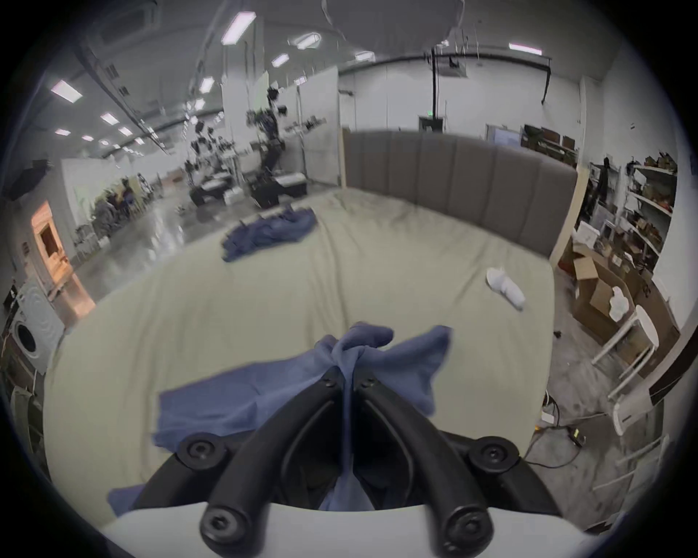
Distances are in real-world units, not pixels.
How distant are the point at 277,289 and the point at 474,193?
77.0 centimetres

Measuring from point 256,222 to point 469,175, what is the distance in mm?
819

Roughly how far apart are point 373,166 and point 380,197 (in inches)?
6.84

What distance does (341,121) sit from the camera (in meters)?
2.133

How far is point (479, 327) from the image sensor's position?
0.354 metres

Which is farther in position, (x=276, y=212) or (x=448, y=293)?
(x=276, y=212)

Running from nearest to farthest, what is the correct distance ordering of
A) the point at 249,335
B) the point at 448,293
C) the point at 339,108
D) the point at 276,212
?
the point at 249,335 < the point at 448,293 < the point at 276,212 < the point at 339,108

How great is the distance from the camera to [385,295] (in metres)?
0.439

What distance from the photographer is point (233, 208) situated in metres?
2.566

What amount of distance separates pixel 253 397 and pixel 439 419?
27.5 cm

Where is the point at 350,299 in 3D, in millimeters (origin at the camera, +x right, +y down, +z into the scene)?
(2, 41, 432)

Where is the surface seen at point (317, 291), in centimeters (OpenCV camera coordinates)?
(-6.9, 2.6, 45.4)

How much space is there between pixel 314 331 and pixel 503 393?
352 mm

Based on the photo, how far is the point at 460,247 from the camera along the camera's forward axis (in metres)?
0.587

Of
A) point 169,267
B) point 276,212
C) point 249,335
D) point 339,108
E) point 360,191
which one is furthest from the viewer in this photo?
point 339,108

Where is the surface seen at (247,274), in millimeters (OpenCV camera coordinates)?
(-276, -15, 517)

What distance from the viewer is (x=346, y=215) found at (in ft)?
2.638

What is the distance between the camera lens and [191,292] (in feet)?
1.525

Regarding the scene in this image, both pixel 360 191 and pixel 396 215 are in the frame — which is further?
pixel 360 191

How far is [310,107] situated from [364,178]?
2.441 meters

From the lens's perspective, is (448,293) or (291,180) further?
(291,180)

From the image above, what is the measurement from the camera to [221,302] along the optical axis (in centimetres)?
43.3

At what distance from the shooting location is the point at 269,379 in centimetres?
28.8
